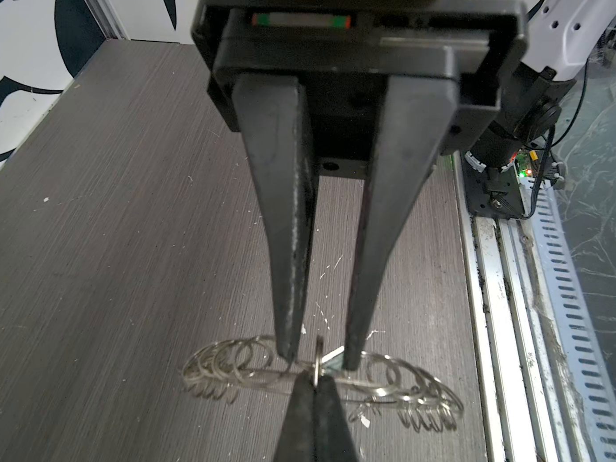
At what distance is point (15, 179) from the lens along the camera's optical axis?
18.41 inches

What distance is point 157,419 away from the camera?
306mm

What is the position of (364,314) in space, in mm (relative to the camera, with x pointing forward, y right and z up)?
(85, 16, -22)

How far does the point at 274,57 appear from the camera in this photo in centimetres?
8.5

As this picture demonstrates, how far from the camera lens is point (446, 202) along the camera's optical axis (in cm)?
41.5

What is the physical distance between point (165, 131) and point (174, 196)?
0.14 metres

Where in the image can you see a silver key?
(334,357)

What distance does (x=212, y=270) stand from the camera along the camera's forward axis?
14.97 inches

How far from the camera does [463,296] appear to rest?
35.1cm

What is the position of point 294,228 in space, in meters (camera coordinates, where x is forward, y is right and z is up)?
(0.085, -0.004, 0.001)

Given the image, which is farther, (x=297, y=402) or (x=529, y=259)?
(x=529, y=259)

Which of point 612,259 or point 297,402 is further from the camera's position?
point 612,259

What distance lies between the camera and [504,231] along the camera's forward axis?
1.278 feet

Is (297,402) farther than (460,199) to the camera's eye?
No

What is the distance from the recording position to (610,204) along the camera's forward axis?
1.309ft

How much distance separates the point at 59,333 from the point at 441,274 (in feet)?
1.51

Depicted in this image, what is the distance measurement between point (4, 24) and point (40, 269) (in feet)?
1.36

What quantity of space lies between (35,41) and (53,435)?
2.026ft
